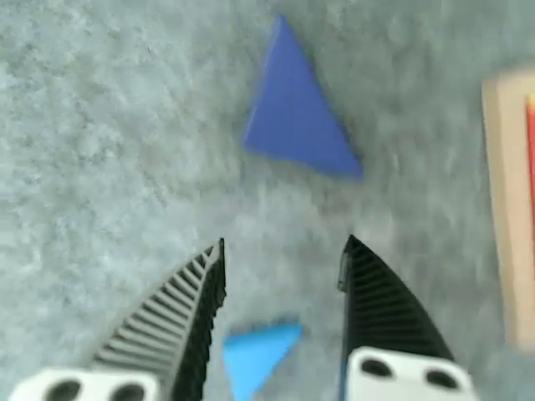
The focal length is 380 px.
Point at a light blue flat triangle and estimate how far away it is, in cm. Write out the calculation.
Position in the image: (256, 351)
Edges: (232, 335), (273, 368)
Apparent span = sqrt((273 - 232)^2 + (368 - 335)^2) = 53 px
Physical span ≈ 2.2 cm
Distance = focal length * physical span / apparent span = 380 * 2.2 / 53 = 15.8 cm
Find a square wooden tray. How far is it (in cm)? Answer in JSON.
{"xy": [509, 209], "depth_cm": 14.6}
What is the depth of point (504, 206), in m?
0.15
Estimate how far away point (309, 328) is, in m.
0.17
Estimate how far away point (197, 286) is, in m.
0.10
